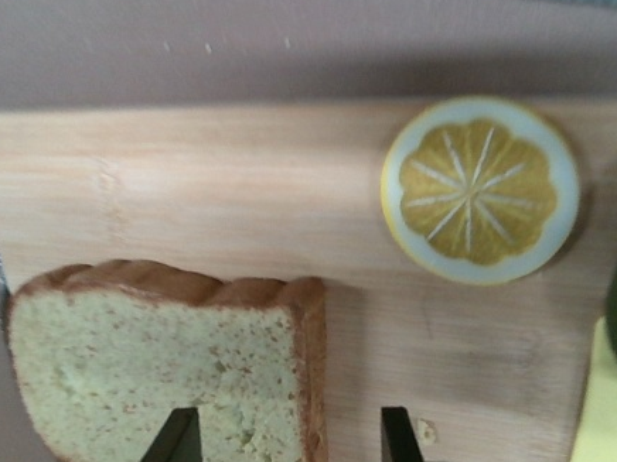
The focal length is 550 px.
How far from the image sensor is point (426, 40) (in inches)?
6.62

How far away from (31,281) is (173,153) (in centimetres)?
8.7

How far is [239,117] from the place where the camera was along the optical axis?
0.19 meters

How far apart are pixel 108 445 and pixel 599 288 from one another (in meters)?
0.21

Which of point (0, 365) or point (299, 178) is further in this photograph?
point (0, 365)

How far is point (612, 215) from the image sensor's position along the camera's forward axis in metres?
0.16

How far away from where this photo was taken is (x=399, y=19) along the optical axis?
16.9 centimetres

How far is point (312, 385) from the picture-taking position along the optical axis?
0.20 metres

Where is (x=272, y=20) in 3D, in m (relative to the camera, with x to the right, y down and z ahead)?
(-0.012, -0.070, 0.183)

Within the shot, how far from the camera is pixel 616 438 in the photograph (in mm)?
177

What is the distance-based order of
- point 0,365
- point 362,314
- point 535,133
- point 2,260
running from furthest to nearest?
point 0,365
point 2,260
point 362,314
point 535,133

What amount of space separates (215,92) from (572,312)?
0.468 ft

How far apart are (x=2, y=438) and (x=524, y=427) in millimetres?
295

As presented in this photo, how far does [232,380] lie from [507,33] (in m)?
0.15

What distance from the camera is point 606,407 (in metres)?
0.17

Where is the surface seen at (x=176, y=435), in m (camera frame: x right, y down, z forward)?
(-0.034, 0.052, 0.140)

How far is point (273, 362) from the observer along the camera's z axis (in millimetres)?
196

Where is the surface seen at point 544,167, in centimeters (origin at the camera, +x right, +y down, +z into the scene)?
(6.8, -1.8, 15.5)

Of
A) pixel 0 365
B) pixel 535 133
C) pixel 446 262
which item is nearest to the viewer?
pixel 535 133

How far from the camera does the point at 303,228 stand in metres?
0.19

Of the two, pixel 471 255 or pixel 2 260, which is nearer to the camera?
pixel 471 255

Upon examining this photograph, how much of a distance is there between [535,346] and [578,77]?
86 millimetres

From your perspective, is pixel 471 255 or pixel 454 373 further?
pixel 454 373
